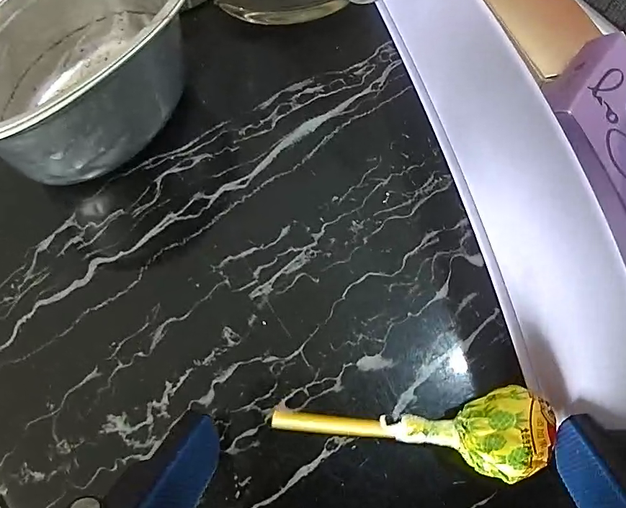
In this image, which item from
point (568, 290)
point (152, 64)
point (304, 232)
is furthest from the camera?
point (304, 232)

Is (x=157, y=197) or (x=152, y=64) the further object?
(x=157, y=197)

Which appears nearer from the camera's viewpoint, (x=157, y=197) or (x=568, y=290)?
(x=568, y=290)

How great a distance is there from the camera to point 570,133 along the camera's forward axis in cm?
9.1

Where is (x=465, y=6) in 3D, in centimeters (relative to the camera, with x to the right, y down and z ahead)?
(4.2, -7.5, 11.0)

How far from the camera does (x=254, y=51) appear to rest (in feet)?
0.569

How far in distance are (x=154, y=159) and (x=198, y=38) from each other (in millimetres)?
66

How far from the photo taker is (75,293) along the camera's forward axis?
5.39 inches

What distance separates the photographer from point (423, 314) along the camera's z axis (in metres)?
0.131

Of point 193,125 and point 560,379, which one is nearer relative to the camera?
point 560,379

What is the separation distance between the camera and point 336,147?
0.154 metres

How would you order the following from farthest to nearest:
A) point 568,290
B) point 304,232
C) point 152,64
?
1. point 304,232
2. point 152,64
3. point 568,290

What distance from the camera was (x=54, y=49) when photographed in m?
0.155

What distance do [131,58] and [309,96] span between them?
0.249ft

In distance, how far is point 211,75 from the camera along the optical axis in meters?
0.169

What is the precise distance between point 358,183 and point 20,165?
0.386 feet

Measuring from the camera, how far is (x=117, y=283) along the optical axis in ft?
0.452

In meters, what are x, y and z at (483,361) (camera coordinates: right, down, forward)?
(0.052, 0.033, 0.125)

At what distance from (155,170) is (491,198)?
11.6 cm

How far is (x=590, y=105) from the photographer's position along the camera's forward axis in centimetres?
9.0

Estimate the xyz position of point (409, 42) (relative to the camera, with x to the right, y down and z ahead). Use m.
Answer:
(0.035, -0.084, 0.157)

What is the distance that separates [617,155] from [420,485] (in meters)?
0.108

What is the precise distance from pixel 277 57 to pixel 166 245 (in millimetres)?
90
